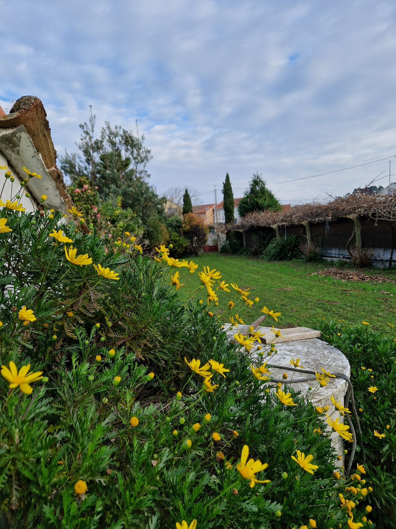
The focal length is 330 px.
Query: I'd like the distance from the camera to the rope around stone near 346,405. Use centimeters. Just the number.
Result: 105.3
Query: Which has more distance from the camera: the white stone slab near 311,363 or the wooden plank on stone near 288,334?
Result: wooden plank on stone
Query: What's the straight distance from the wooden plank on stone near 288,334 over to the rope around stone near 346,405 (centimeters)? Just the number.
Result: 35.6
